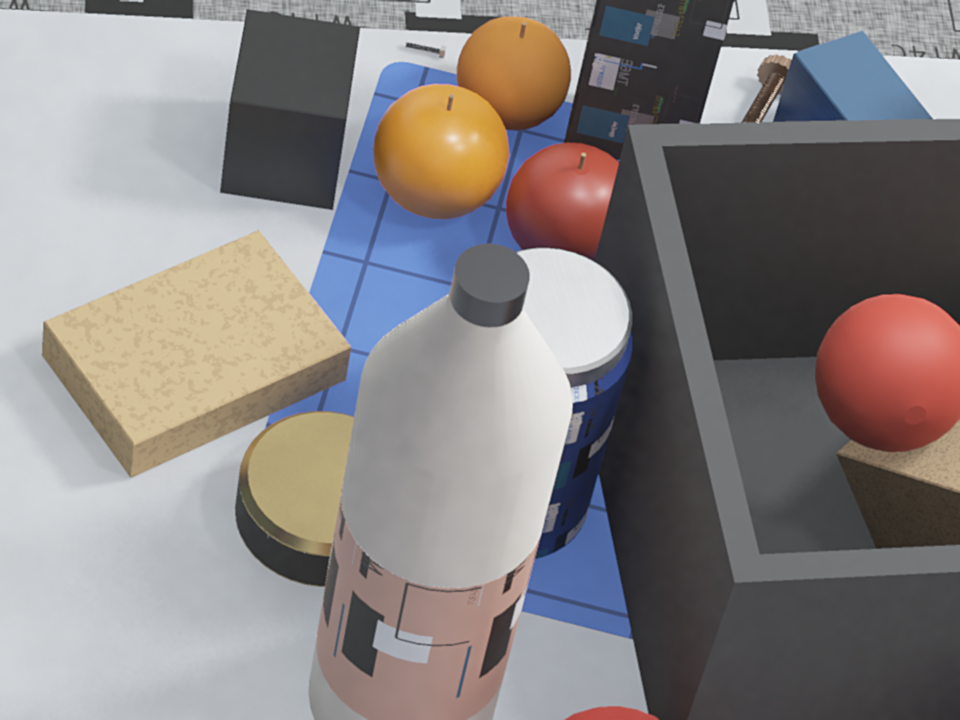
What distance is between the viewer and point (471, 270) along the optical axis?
1270 mm

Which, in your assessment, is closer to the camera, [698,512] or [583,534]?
[698,512]

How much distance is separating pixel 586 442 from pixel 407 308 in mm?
191

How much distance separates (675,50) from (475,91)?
0.132m

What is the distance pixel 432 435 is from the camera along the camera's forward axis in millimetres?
1299

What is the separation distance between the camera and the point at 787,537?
1.595m

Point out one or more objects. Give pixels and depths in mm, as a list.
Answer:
- bolt (770, 87): 1767 mm

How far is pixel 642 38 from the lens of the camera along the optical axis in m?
1.624

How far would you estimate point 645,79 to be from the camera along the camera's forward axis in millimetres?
1646

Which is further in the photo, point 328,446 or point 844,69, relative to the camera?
point 844,69

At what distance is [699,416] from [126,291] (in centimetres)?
33.2

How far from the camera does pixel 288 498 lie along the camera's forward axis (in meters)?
1.530

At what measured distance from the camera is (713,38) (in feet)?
5.299

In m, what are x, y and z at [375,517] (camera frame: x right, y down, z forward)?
(-0.044, 0.066, 1.348)

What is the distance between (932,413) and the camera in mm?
1500

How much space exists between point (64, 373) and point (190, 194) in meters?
0.145

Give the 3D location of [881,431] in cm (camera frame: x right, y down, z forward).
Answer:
(18.7, 3.3, 150.4)

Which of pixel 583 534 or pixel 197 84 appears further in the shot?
pixel 197 84
